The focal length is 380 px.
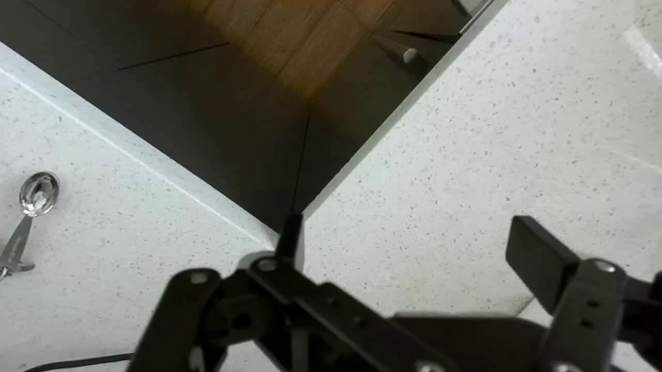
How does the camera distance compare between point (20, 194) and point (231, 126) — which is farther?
point (231, 126)

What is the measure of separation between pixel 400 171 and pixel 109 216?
0.915ft

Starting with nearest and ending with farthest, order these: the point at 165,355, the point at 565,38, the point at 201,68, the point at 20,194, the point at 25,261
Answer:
the point at 165,355 → the point at 565,38 → the point at 20,194 → the point at 25,261 → the point at 201,68

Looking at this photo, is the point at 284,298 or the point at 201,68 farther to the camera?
the point at 201,68

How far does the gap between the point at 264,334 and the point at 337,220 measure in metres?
0.256

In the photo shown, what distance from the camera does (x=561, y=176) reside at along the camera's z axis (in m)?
0.352

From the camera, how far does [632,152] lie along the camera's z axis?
1.120 feet

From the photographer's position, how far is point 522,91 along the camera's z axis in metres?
0.319

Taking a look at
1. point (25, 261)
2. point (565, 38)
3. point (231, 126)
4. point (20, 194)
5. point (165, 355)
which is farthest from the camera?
point (231, 126)

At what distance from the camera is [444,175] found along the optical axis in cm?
35.1

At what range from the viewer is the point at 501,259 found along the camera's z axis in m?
0.391

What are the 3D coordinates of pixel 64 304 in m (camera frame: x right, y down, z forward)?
(-0.289, 0.126, 0.408)

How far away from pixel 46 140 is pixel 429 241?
0.363 m

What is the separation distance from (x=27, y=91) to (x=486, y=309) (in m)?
0.486

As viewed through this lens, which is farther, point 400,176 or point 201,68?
point 201,68

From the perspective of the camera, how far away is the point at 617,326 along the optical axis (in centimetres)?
8.5

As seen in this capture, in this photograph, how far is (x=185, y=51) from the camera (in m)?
0.751

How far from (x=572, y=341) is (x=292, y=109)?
97.6 centimetres

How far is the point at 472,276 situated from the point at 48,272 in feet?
1.439

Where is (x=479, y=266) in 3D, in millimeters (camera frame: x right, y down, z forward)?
(151, 82, 395)

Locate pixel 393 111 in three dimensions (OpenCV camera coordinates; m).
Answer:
(0.055, -0.071, 0.352)

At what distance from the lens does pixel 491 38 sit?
30.2cm

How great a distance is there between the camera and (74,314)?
41.4 cm
